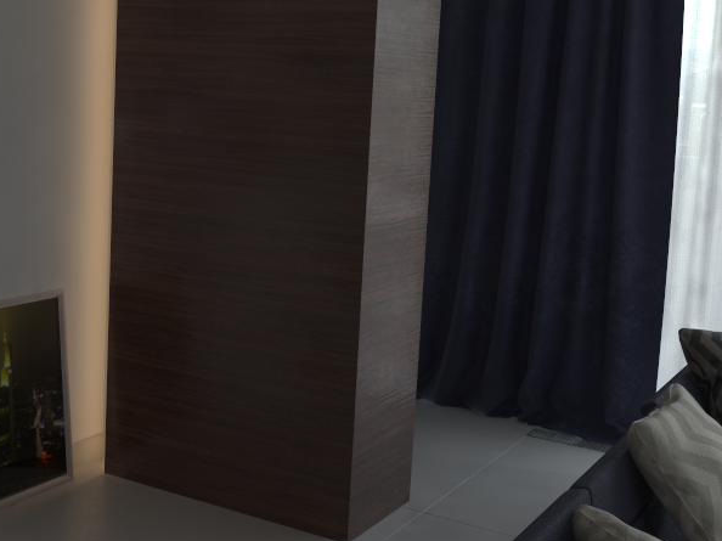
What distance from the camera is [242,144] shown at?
355 cm

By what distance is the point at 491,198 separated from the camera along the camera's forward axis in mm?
4914

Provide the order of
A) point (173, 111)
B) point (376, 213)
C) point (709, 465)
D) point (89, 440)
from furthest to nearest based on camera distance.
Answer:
point (89, 440)
point (173, 111)
point (376, 213)
point (709, 465)

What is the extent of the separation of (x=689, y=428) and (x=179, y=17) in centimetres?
210

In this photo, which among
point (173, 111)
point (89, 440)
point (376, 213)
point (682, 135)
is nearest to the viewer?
point (376, 213)

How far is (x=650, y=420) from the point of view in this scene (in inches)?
107

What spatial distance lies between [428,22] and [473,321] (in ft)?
5.99

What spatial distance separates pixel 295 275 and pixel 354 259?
0.75 feet

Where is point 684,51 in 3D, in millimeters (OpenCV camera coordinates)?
(1365, -922, 4493)

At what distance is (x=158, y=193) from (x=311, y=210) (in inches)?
24.8

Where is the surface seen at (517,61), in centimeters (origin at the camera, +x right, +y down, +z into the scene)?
(70, -94, 480)

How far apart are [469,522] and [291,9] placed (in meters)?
1.85

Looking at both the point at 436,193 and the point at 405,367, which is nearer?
the point at 405,367

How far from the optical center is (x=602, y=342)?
4782mm

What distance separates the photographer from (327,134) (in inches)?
133

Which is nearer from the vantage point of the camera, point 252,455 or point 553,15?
point 252,455

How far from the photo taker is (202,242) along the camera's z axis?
3.68 metres

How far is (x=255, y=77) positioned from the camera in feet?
11.5

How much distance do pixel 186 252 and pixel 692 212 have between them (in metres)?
2.20

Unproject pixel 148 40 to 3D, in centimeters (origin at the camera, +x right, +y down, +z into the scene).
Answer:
(-74, -80, 369)

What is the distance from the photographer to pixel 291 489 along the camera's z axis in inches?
143

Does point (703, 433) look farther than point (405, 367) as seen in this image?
No

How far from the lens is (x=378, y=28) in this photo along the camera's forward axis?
3271 millimetres
